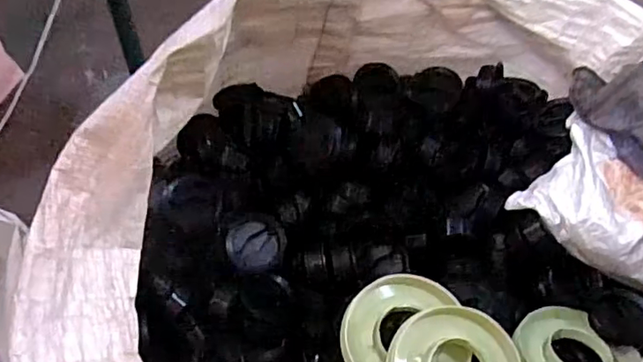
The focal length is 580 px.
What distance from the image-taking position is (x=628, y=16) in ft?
2.012

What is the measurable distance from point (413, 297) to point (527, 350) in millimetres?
140

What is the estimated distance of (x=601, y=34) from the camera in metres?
0.653

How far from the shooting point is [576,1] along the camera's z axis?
62.0cm

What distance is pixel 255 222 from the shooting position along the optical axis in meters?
0.679

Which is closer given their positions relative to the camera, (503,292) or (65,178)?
(65,178)

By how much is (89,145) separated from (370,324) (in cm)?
32.0

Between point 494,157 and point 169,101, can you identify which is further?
point 494,157

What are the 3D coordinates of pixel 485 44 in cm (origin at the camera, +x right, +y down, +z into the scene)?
(20.8, -17.3, 74.4)

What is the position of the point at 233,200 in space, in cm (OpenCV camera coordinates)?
(-10.2, 2.3, 67.9)

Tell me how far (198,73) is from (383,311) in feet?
1.006

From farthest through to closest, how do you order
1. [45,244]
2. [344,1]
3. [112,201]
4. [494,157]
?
[494,157]
[344,1]
[112,201]
[45,244]

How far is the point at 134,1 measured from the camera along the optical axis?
1.684 metres

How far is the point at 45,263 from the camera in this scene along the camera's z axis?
0.519 meters

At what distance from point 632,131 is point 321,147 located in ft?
1.159

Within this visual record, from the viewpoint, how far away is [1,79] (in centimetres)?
127.8

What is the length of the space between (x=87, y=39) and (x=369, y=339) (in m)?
1.106

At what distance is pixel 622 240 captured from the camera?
605 mm

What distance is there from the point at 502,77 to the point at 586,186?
0.227 meters

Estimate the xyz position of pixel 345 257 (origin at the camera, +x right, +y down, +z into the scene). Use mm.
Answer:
(26, 85, 646)

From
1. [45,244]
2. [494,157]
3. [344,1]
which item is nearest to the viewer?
[45,244]

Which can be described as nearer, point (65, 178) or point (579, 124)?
point (65, 178)

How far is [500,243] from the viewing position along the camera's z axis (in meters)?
0.699
